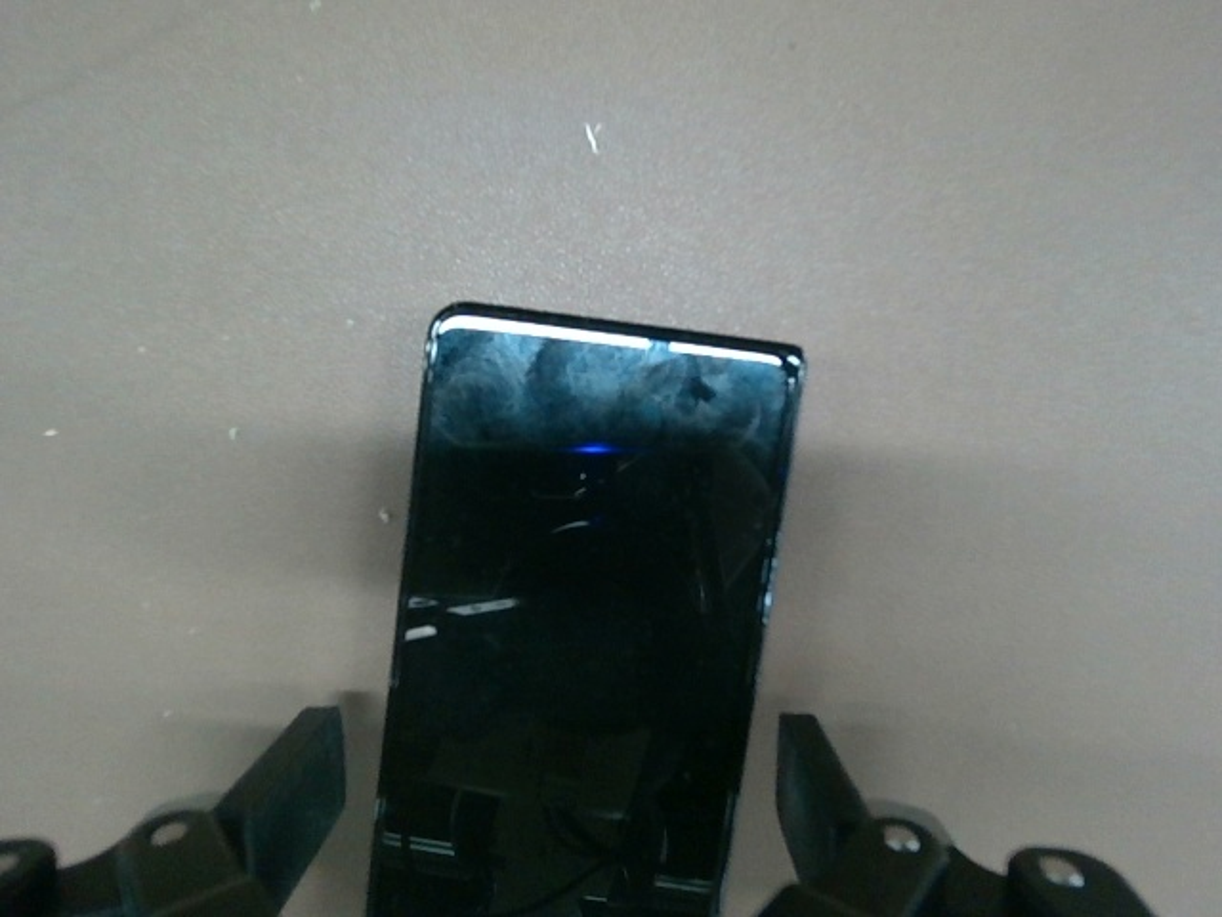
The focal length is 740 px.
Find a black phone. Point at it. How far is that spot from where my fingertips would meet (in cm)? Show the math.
Where the fingertips would meet: at (567, 730), depth ~ 16.4 cm
Black phone: at (594, 612), depth ~ 14.2 cm
Ahead = object depth - fingertip depth = 14.2 - 16.4 = -2.2 cm
Right of the fingertips ~ 0.7 cm
Down from the fingertips ~ -3.1 cm
Distance = sqrt(ahead**2 + right**2 + down**2) = sqrt((-2.2)**2 + 0.7**2 + (-3.1)**2) = 3.9 cm
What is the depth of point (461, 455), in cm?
13.9
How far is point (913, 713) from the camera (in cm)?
15.3
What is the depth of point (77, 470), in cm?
14.7
